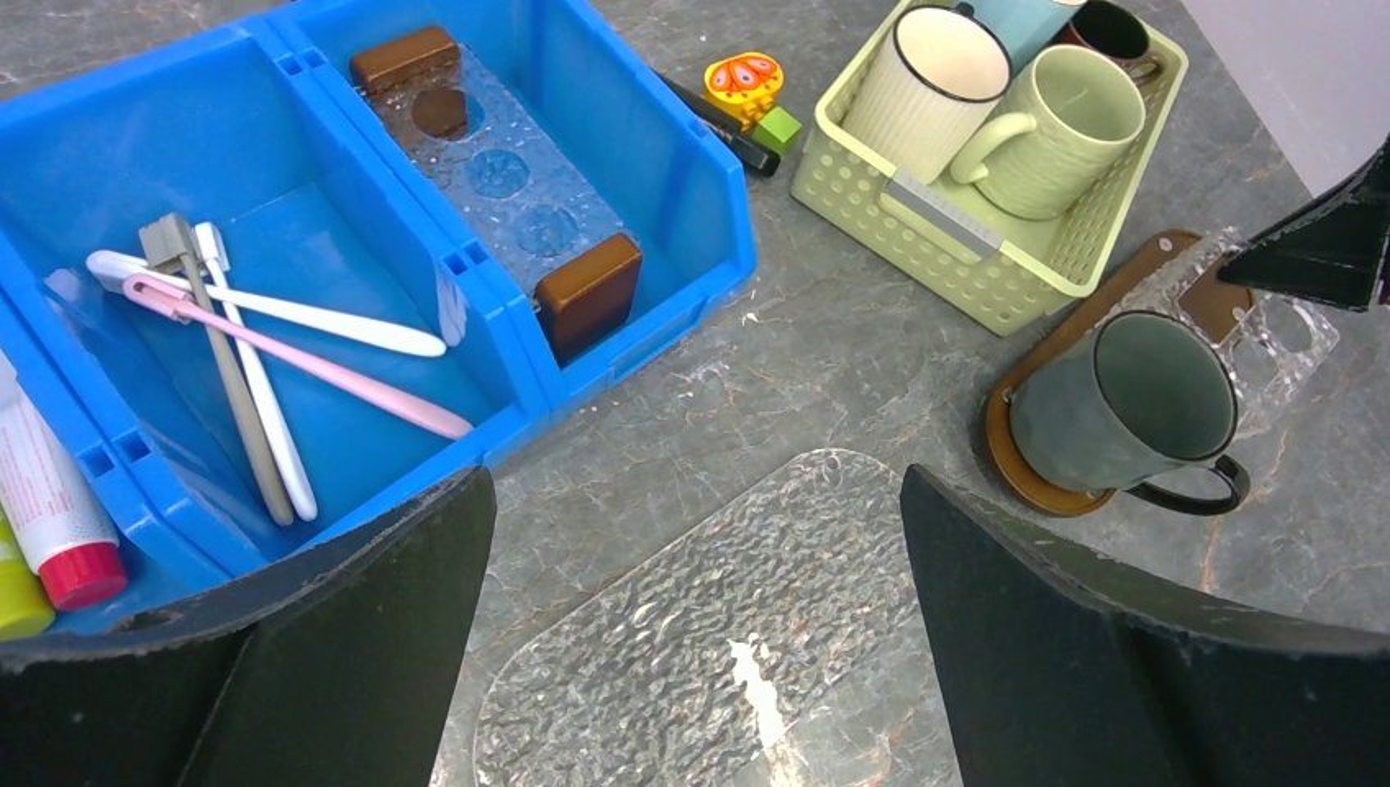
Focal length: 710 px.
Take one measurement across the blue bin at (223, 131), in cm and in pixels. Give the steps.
True size ≈ 31.5 cm
Edge pixels: (20, 377), (710, 135)
Size in pixels = √((710 - 20)² + (377 - 135)²) = 731 px
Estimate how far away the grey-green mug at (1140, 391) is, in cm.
40.5
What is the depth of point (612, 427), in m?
0.43
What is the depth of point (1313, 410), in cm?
55.7
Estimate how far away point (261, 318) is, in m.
0.40
